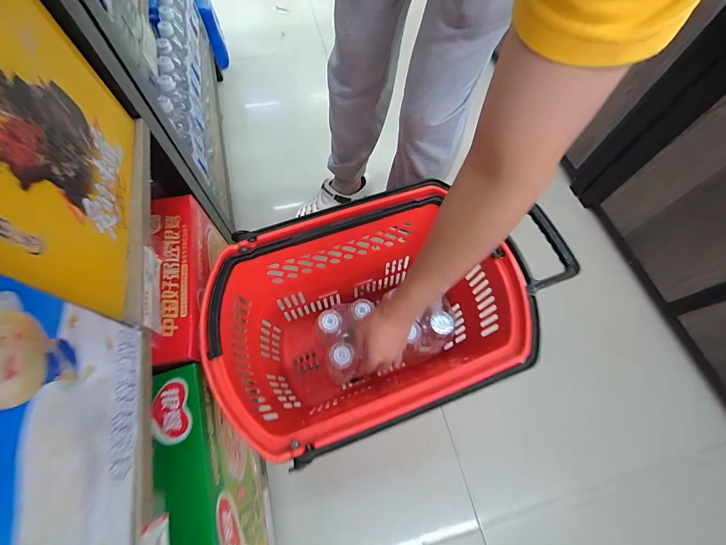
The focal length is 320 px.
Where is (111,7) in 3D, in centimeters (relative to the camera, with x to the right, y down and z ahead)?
(-31.6, -33.3, 40.7)

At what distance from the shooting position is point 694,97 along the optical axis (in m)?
0.741

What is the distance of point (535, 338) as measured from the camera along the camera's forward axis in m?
0.461

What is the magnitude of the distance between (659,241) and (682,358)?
31.2cm

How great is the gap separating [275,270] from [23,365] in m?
0.398

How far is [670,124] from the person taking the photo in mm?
794

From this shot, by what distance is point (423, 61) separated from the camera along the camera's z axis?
45.3 centimetres

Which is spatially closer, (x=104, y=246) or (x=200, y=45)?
(x=104, y=246)

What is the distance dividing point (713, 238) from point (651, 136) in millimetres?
299

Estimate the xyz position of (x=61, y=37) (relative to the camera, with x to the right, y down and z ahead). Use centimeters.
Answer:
(-29.1, -22.6, 31.3)

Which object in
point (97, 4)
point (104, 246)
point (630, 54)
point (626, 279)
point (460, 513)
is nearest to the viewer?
point (630, 54)

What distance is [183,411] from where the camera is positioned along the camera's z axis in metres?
0.413

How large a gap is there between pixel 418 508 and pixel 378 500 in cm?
9.4

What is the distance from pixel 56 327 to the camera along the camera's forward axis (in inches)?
8.29

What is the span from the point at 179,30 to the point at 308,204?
543mm

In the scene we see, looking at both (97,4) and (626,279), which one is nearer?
(97,4)

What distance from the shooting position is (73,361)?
219 millimetres

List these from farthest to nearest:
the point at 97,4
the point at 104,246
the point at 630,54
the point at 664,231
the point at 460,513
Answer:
the point at 664,231 > the point at 460,513 > the point at 97,4 > the point at 104,246 > the point at 630,54

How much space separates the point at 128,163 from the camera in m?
0.375

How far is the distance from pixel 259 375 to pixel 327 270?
22.7cm

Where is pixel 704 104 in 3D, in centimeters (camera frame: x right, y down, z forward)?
(75.7, -37.3, 71.8)

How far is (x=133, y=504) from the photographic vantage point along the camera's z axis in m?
0.249

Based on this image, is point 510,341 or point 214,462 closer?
point 214,462
